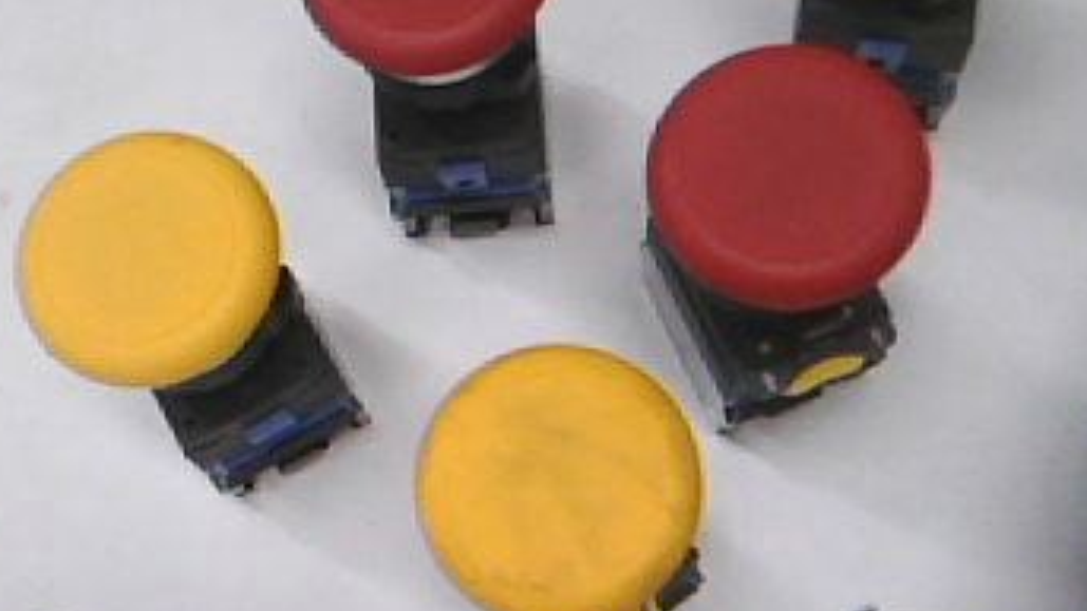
Would you mind estimating how wide the yellow button at 147,267 is in millimeters? Digits only.
37
